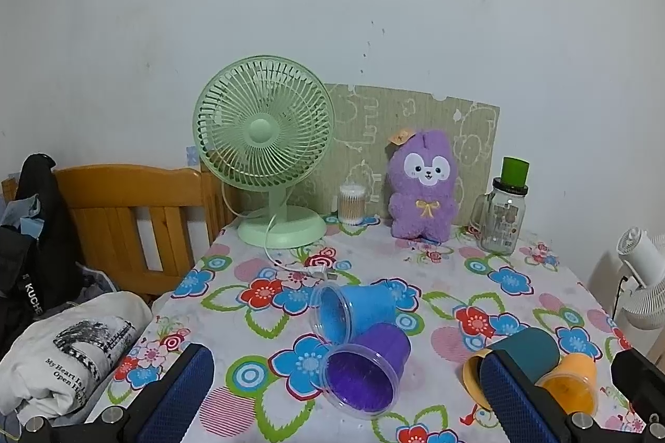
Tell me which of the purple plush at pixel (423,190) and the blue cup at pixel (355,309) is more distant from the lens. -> The purple plush.
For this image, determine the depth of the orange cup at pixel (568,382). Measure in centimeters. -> Approx. 23.5 centimeters.
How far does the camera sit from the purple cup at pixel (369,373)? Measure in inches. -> Approx. 12.2 inches.
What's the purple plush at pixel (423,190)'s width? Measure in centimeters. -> Approx. 12.8 centimeters.
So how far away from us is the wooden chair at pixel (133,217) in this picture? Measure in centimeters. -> Approx. 71.0 centimeters.
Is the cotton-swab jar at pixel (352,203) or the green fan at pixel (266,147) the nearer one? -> The green fan.
